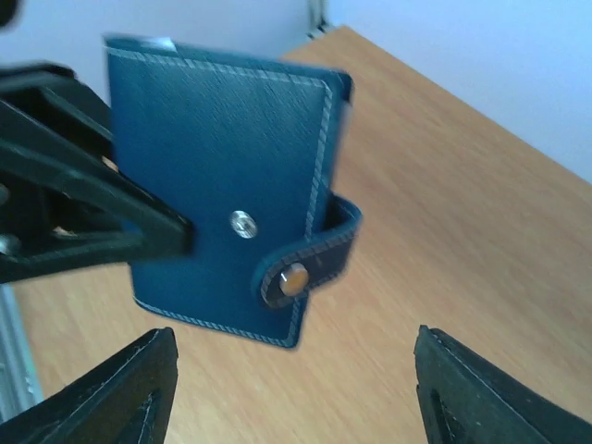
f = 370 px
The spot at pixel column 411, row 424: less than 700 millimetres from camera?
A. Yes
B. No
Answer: A
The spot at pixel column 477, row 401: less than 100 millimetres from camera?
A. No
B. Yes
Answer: B
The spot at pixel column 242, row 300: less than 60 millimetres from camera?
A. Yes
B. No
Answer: B
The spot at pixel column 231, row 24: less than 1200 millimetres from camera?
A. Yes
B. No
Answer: A
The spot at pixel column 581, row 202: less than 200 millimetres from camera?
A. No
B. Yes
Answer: A
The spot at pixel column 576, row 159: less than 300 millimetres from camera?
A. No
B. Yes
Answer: A
